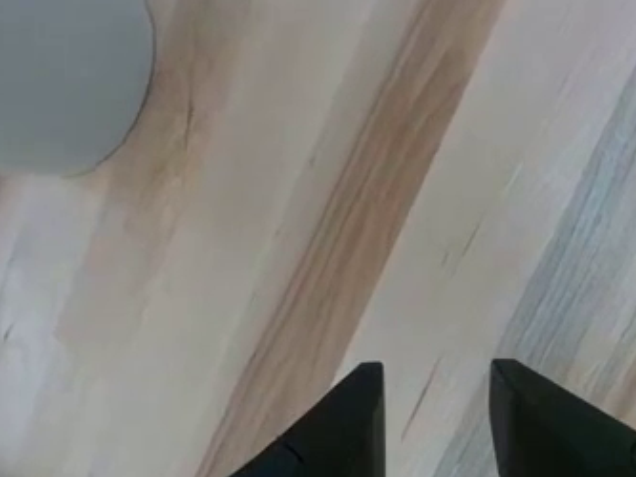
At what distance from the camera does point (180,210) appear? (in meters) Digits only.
0.248
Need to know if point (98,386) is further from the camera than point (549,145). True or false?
True.
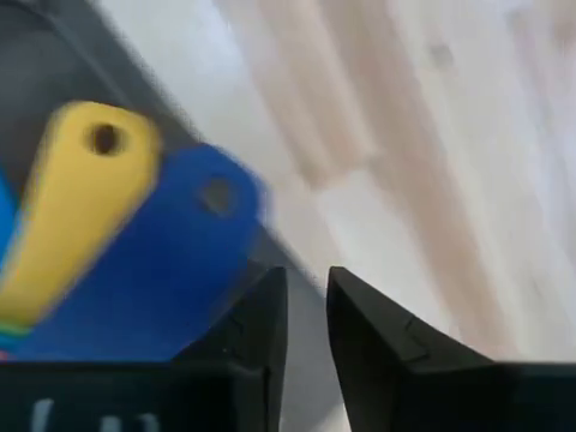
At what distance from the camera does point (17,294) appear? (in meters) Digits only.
0.110
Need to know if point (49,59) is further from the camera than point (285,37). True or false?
False.
